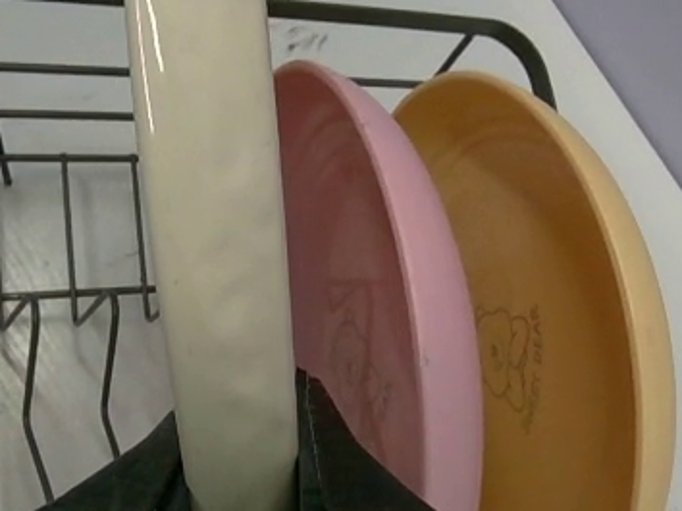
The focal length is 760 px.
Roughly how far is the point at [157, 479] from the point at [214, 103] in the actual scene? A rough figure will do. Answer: 4 centimetres.
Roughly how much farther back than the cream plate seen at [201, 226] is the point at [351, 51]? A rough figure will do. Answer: 34 centimetres.
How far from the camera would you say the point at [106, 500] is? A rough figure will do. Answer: 8 centimetres.
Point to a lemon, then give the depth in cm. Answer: I can't spot any lemon.
